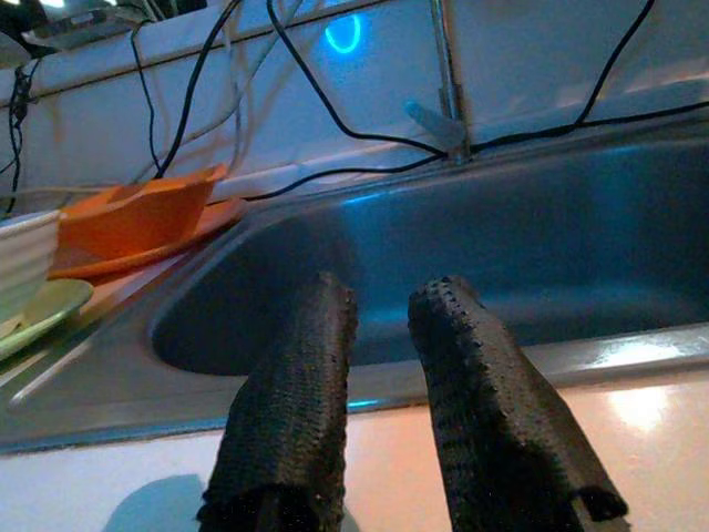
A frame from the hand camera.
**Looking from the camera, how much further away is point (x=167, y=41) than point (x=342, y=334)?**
45.0 cm more distance.

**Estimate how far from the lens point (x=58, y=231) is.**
Looks like 28.4 cm.

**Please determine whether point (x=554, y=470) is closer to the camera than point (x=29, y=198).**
Yes.

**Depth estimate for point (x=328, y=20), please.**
I'd estimate 50.7 cm.

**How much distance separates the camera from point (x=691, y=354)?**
It's 12.6 cm away.

